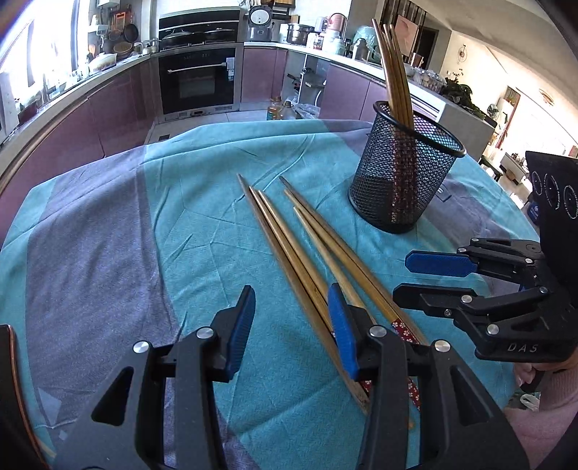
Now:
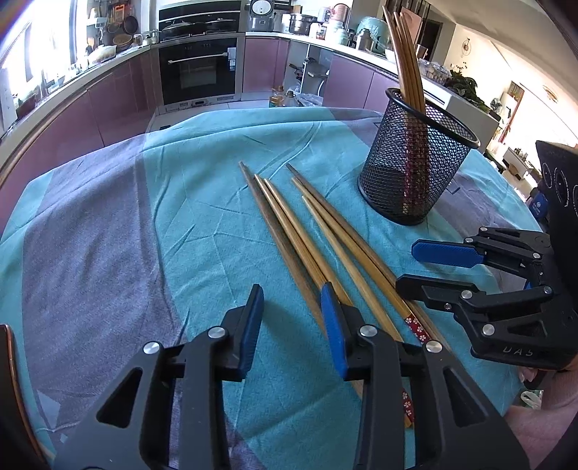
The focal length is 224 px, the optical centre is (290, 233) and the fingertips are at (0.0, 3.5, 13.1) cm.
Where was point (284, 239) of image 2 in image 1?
[276, 247]
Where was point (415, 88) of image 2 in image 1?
[403, 100]
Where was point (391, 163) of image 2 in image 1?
[378, 174]
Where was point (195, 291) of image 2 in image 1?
[192, 295]
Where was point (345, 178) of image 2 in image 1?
[336, 188]
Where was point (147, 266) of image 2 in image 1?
[148, 272]
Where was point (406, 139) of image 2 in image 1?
[393, 150]
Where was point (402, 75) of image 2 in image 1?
[390, 88]
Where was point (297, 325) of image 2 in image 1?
[286, 328]
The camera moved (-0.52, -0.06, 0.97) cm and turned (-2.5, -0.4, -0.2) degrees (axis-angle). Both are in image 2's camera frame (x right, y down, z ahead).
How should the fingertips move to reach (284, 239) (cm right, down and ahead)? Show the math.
In image 1: (276, 247)
Lens distortion: small
Without the rotation = (276, 247) rotated by (2.5, 0.4, 0.2) degrees = (278, 237)
Parallax in x = 278 − 284 = -6 px, too small to triangulate
Estimated depth ≈ 15.2 cm
Right of the camera = (x − centre x) × depth / focal length = (284 − 290) × 15.2 / 224 = -0.4 cm
Down from the camera = (y − centre y) × depth / focal length = (239 − 233) × 15.2 / 224 = 0.4 cm
From the fingertips = (right, down, depth) − fingertips = (-0.4, 0.4, 15.2) − (0.0, 3.5, 13.1) = (-0.4, -3.1, 2.1) cm
Between the fingers? no
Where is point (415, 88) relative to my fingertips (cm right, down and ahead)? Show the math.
In image 1: (403, 100)
Lens distortion: too large to triangulate
Estimated depth ≈ 14.2 cm
Right of the camera ≈ 10.9 cm
Down from the camera ≈ -12.8 cm
From the fingertips = (right, down, depth) − fingertips = (10.9, -12.8, 14.2) − (0.0, 3.5, 13.1) = (10.9, -16.3, 1.1) cm
Between the fingers? no
